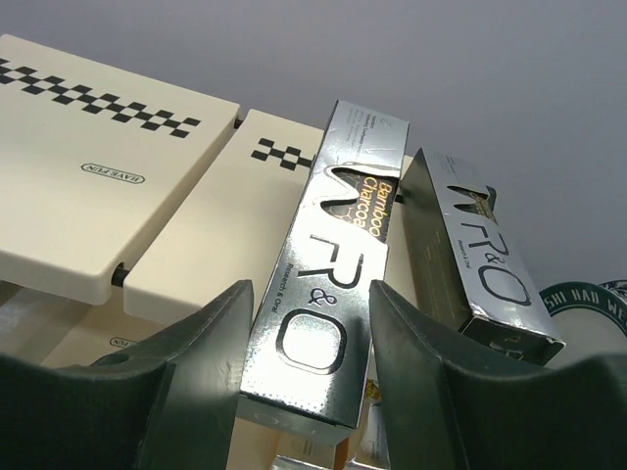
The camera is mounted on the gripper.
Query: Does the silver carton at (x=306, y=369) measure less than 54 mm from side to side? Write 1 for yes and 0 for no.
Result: 1
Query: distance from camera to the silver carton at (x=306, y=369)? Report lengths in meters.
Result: 0.133 m
